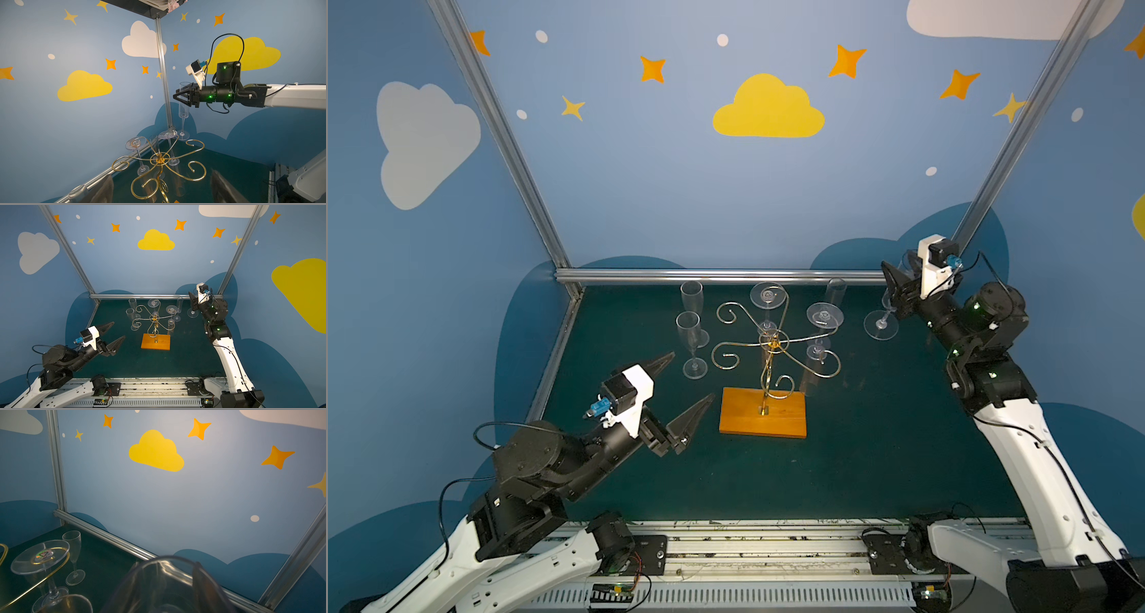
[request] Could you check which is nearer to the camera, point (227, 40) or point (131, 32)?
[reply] Should be point (227, 40).
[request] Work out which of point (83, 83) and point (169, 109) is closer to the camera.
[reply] Point (83, 83) is closer to the camera.
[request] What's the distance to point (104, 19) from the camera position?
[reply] 61.0 cm or so.
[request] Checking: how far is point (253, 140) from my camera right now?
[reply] Close to 69.2 cm.
